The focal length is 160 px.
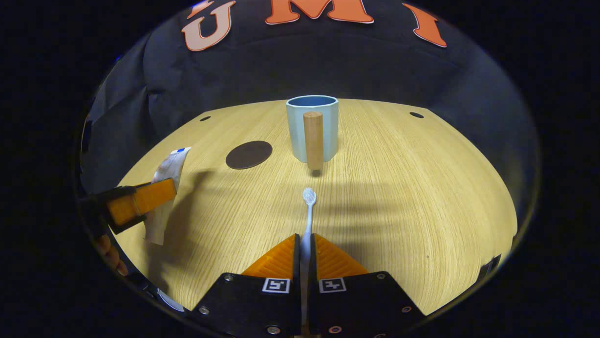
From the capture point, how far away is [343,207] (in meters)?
0.171

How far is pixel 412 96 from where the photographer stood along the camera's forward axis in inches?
16.68

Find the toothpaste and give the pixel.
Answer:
[170,168]

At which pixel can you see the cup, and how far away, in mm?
(312, 129), 163 mm

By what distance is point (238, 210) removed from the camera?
0.181 metres

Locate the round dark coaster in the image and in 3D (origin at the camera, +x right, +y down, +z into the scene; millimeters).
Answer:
[249, 154], at (-93, -30, 277)

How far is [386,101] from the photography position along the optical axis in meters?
0.487

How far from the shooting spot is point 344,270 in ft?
0.245

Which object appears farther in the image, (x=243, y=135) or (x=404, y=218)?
(x=243, y=135)

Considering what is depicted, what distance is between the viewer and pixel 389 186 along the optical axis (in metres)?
0.185

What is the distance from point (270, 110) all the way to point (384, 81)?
1.400 feet

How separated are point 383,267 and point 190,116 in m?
0.921

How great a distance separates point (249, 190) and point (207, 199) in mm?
69

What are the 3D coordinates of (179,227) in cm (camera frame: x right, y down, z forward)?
(-17.5, 9.4, 16.0)

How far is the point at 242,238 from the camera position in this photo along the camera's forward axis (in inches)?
5.87

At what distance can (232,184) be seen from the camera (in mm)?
222

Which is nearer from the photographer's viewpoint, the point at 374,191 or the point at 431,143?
the point at 374,191

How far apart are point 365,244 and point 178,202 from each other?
0.279m

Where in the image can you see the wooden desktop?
(404, 195)

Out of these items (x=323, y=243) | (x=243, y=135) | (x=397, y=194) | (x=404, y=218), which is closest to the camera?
(x=323, y=243)

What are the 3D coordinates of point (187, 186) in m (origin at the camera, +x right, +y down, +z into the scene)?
(-0.201, 0.035, 0.227)

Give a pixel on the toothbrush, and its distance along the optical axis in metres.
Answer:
(308, 213), 0.166 metres
